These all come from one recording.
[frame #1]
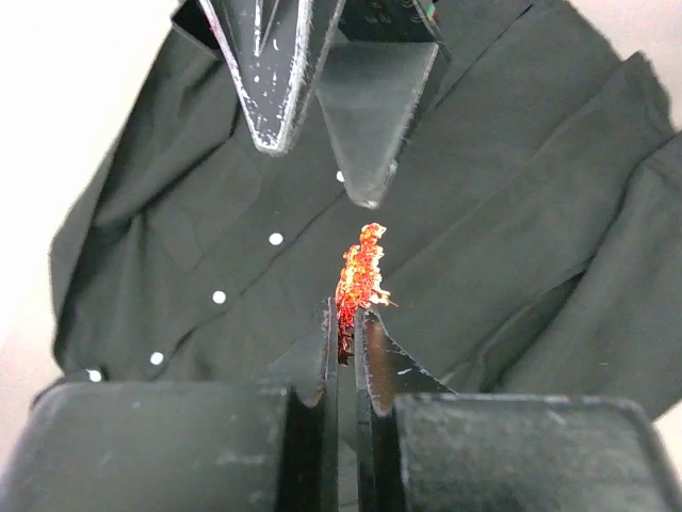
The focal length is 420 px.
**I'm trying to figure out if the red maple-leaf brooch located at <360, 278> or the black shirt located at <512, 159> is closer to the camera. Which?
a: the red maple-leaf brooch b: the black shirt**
a

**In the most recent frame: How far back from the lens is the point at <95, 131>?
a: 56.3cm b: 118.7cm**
a

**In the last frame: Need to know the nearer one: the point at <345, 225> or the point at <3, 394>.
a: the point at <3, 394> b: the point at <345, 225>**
b

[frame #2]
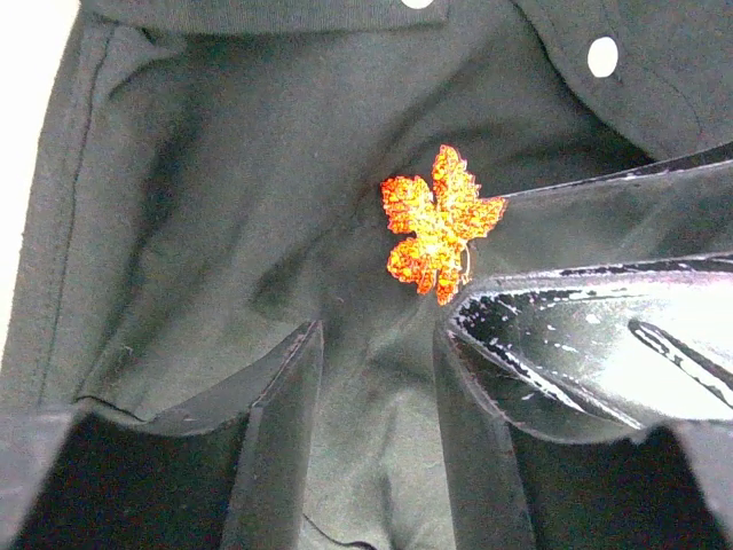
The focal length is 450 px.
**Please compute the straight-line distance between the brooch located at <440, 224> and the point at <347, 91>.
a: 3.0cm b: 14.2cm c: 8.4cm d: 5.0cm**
d

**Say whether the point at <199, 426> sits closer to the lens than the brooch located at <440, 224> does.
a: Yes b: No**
a

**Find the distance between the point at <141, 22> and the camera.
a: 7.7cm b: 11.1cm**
b

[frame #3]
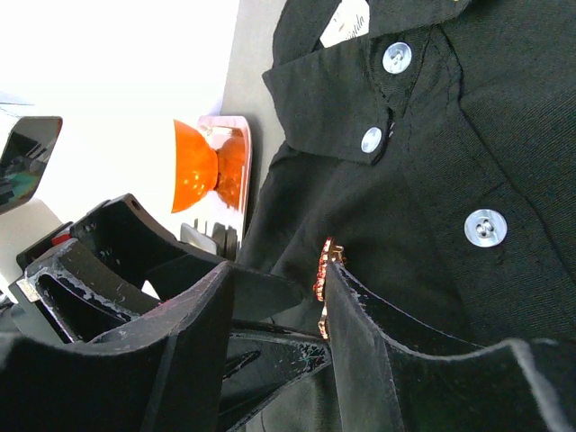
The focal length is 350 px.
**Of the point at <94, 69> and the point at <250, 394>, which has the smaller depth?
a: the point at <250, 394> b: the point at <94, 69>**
a

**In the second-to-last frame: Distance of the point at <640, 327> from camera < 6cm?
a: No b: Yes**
a

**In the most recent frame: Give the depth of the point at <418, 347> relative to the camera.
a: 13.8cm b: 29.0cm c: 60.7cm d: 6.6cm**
d

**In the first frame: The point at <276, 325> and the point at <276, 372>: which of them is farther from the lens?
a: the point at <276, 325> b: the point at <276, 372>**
a

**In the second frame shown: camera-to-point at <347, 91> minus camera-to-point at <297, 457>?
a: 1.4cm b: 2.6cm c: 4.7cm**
b

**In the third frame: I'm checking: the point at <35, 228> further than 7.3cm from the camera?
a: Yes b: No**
a

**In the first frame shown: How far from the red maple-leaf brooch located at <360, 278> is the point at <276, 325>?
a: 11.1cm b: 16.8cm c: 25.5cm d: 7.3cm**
c

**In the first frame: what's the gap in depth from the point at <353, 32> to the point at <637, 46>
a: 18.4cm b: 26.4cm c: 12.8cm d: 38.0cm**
c

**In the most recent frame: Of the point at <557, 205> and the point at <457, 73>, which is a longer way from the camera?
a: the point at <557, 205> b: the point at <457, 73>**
b

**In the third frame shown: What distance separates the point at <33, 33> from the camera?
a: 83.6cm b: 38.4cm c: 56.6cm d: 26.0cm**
b

